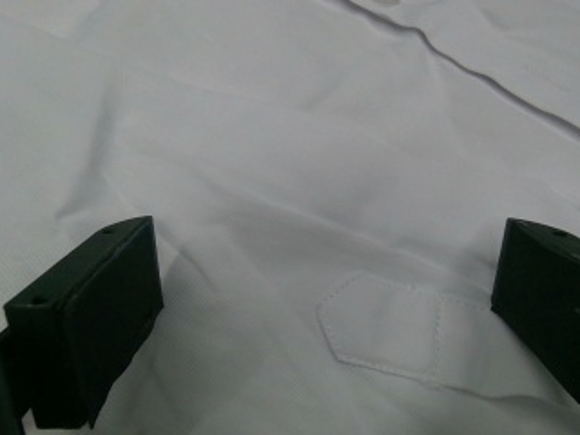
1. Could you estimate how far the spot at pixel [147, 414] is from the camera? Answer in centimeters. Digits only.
8.6
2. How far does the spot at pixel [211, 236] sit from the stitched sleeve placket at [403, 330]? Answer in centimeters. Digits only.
6.3
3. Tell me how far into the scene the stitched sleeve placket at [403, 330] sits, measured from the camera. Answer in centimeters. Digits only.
10.8
